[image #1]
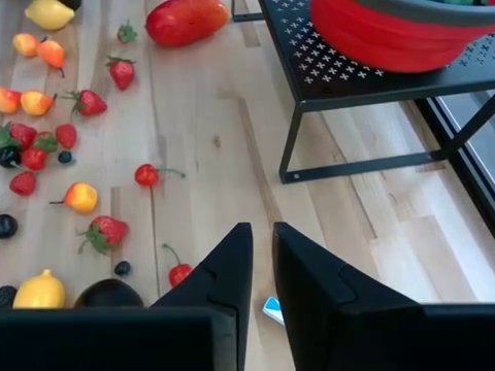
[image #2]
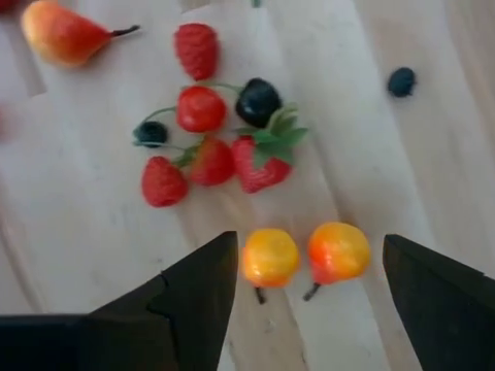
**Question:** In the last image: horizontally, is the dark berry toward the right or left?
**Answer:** right

